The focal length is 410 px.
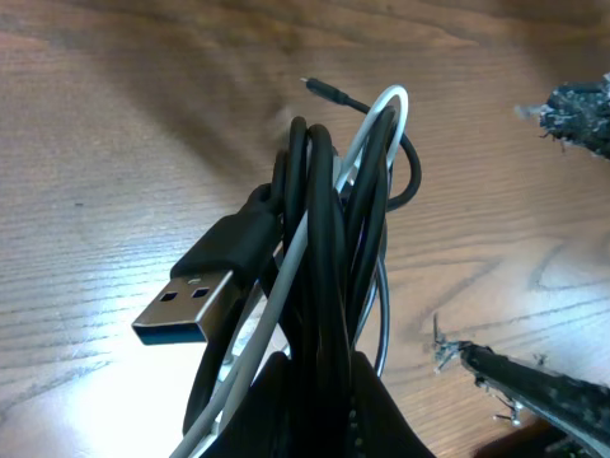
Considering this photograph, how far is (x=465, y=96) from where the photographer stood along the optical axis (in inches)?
12.62

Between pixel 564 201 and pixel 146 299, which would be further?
pixel 564 201

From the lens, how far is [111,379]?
26.4cm

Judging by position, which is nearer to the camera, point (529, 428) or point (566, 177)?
point (566, 177)

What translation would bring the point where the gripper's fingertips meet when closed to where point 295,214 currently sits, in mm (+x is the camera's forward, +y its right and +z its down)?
(8, -5, -37)

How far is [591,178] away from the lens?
0.390m

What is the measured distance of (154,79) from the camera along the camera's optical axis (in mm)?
242

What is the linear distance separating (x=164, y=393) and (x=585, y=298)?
0.414m

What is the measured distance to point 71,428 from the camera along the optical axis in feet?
0.857

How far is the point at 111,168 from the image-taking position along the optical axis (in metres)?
0.242

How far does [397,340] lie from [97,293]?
22.7 centimetres

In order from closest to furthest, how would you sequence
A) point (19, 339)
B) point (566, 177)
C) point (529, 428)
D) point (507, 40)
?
1. point (19, 339)
2. point (507, 40)
3. point (566, 177)
4. point (529, 428)

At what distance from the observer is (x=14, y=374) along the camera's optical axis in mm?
244

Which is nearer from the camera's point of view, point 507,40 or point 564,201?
point 507,40

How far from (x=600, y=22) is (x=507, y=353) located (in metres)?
0.315

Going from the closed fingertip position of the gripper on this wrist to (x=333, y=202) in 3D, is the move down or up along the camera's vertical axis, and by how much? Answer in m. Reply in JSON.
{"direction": "up", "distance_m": 0.040}

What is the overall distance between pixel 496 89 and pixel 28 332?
37.1 cm

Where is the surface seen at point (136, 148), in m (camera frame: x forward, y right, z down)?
(0.245, -0.099, -0.047)

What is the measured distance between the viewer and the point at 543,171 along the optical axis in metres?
0.365

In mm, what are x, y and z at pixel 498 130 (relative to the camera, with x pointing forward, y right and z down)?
(338, 162, -82)

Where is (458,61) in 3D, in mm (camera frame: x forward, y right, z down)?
(312, 118, -129)

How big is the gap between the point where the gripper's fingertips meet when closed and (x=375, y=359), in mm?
255

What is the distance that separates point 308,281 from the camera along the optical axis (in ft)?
0.296

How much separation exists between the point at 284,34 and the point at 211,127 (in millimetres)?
76

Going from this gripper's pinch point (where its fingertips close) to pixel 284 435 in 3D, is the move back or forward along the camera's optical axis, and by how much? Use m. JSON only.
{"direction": "back", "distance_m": 0.024}

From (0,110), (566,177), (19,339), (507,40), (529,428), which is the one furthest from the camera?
(529,428)

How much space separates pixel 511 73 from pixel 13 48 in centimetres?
34.3
